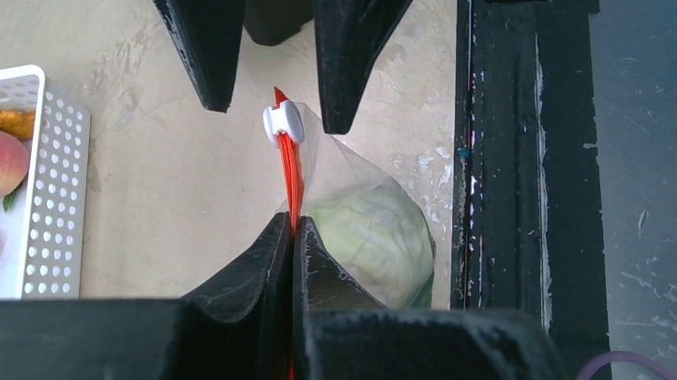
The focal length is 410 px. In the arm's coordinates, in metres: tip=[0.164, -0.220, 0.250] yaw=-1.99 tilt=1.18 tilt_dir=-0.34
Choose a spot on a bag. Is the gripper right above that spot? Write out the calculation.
Bag: pixel (369, 218)
Where the gripper would land: (350, 269)
Error right in the picture ≈ 0.024 m
Error up in the picture ≈ 0.020 m
Picture right, in the arm's axes = (cos(yaw), sin(yaw)) = (cos(-1.99), sin(-1.99)) = (-0.407, -0.913)
Picture up, in the arm's axes = (-sin(yaw), cos(yaw)) = (0.913, -0.407)
Move = error right × picture right + error up × picture up = 0.024 × (-0.407, -0.913) + 0.020 × (0.913, -0.407) = (0.008, -0.030) m
Goal = tip + move = (0.164, -0.220) + (0.008, -0.030) = (0.172, -0.250) m
Distance to move = √(0.008² + (-0.030)²) = 0.031 m
Lined up (within 0.02 m)? 0.031 ≥ 0.02, so no
